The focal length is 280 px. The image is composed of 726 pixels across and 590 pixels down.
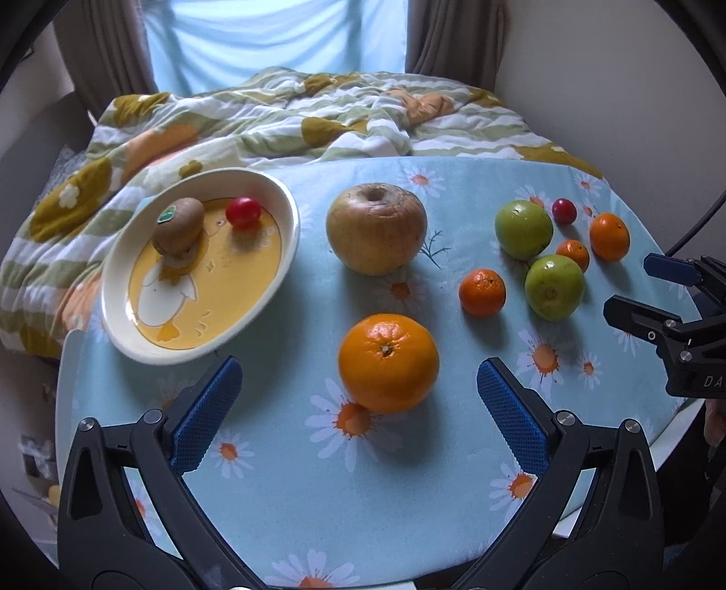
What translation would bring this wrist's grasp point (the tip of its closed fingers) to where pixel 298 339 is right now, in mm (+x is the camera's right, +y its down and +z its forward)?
(-44, 9, 61)

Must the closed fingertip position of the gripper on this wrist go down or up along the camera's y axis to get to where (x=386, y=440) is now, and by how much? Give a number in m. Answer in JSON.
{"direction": "down", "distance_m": 0.068}

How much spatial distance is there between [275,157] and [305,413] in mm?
623

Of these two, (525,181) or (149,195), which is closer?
(525,181)

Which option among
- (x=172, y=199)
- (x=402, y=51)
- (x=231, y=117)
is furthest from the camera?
(x=402, y=51)

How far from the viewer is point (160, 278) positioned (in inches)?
8.20

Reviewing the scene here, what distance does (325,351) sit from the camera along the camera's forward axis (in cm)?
18.7

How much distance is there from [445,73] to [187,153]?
1230 millimetres

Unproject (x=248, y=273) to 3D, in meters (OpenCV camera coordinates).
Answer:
(-0.090, -0.003, 0.212)

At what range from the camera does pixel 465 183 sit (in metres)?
0.290

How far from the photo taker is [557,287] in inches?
6.66

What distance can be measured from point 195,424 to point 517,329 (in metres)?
0.218

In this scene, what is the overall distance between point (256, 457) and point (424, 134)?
812 mm

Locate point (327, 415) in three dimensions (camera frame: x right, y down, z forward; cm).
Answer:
(-2.1, 8.8, 16.3)

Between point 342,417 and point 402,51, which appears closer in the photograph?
point 342,417

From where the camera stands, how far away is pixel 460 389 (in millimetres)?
172

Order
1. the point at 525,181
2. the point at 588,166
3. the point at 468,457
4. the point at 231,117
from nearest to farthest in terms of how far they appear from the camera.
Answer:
1. the point at 468,457
2. the point at 525,181
3. the point at 588,166
4. the point at 231,117

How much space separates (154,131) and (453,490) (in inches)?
37.48

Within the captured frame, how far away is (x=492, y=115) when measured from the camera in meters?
0.760

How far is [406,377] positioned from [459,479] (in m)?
0.089

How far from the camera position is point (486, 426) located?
6.14 inches

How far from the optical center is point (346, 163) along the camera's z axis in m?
0.305

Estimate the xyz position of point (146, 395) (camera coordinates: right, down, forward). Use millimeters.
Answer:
(-170, 93, 158)

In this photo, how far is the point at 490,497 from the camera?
12.7 centimetres

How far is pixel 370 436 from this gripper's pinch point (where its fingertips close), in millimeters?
70

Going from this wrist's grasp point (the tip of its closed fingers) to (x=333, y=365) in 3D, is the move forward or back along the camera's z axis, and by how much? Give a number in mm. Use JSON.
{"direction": "forward", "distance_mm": 52}

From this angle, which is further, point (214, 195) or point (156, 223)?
point (214, 195)
